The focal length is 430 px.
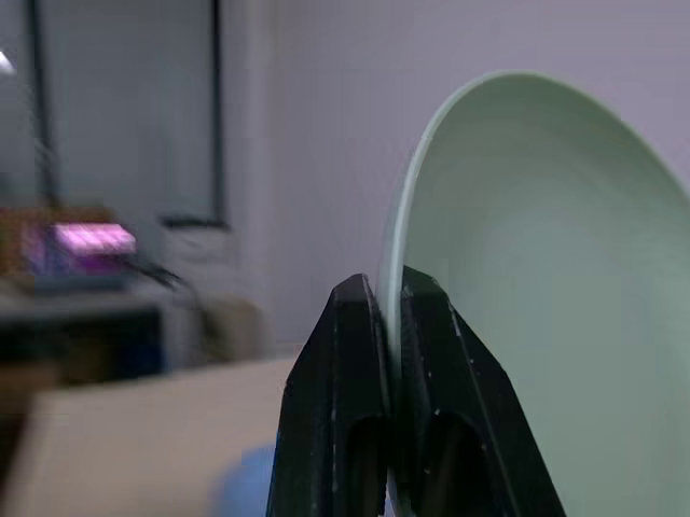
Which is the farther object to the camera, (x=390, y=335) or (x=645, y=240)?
(x=645, y=240)

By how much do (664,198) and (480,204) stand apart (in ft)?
0.306

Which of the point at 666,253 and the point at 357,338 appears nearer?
the point at 357,338

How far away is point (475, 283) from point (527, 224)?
0.035m

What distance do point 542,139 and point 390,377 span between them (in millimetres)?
116

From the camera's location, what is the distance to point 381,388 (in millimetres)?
62

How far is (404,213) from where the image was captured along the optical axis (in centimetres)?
8.3

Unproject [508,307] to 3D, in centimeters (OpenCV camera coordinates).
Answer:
(5.1, 1.5, 12.9)

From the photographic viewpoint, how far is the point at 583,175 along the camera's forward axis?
16.0cm

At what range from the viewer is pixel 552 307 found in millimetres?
139

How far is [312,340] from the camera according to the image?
7.1 centimetres

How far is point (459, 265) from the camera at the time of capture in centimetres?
12.2

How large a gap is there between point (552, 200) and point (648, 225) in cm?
5.0

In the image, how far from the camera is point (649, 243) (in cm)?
16.7

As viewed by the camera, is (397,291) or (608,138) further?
(608,138)

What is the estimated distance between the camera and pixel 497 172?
13.6 cm

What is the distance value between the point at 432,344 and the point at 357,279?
0.84 inches

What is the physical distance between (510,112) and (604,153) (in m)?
0.053

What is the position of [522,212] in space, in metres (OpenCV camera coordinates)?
(0.062, -0.015, 0.143)

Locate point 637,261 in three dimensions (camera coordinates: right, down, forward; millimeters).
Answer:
(117, 1, 165)

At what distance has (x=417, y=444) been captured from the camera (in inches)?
2.46
